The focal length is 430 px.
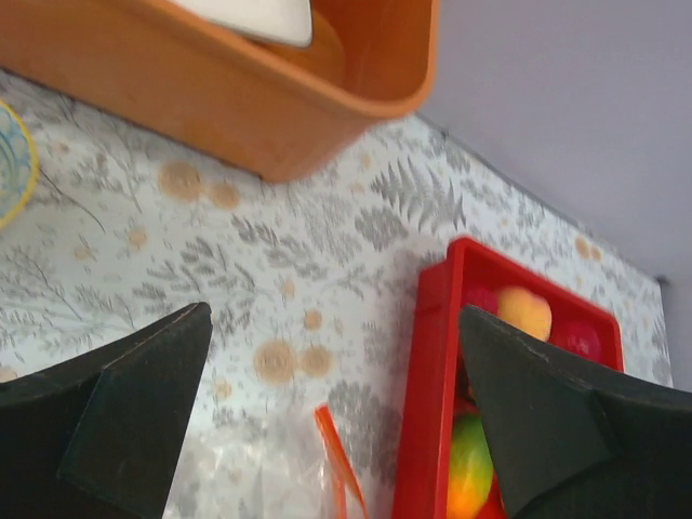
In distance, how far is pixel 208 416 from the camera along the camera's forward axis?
0.334 metres

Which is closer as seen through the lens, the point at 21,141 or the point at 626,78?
the point at 21,141

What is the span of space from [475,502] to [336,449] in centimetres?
14.4

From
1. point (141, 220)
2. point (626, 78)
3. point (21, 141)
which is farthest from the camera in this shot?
point (626, 78)

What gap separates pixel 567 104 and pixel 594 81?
0.040m

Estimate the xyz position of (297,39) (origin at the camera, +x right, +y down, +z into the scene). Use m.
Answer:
(-0.035, -0.200, 0.376)

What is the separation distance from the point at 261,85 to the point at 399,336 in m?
0.286

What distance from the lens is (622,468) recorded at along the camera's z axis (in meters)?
0.064

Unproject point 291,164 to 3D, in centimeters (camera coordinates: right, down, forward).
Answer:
(-4.1, -8.8, 37.7)

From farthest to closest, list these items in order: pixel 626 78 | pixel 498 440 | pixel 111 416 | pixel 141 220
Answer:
pixel 626 78, pixel 141 220, pixel 498 440, pixel 111 416

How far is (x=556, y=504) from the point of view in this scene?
0.083 metres

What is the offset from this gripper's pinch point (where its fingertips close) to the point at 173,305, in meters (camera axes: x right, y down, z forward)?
(-0.132, 0.016, 0.196)

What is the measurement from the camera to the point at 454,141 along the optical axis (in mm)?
604

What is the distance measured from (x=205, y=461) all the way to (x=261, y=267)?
167mm

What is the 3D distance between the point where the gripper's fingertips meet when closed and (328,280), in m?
0.279

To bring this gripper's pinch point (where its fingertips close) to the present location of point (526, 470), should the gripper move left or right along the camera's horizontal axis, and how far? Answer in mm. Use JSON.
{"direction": "right", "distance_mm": 45}

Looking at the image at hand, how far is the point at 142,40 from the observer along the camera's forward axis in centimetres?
26.4

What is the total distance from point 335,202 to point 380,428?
236mm

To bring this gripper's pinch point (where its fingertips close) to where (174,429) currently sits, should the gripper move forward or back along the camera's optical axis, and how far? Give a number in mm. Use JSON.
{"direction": "back", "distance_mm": 31}

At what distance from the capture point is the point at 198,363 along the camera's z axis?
13.9cm

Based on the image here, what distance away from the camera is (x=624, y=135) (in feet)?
1.819

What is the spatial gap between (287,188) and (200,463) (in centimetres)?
26.1

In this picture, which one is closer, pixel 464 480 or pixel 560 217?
pixel 464 480

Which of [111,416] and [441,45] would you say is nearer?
[111,416]

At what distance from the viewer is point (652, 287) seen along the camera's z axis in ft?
2.618

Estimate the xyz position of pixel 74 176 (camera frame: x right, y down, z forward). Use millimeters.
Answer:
(-209, -69, 334)

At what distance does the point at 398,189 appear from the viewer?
1.696 ft
